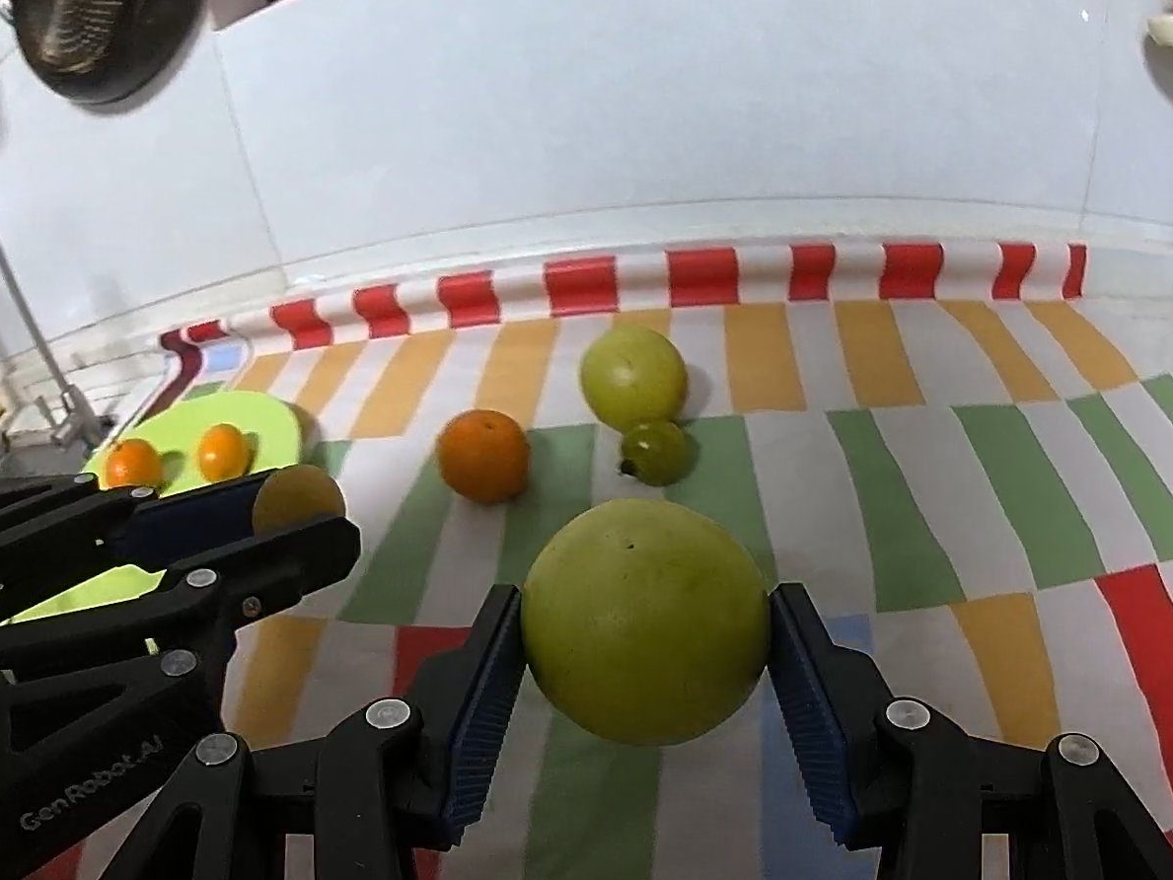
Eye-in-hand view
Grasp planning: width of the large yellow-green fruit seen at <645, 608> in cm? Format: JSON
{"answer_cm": 4.5}
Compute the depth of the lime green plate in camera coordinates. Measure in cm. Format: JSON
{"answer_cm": 30.4}
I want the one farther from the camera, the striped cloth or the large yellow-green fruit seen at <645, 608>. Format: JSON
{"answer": "striped cloth"}
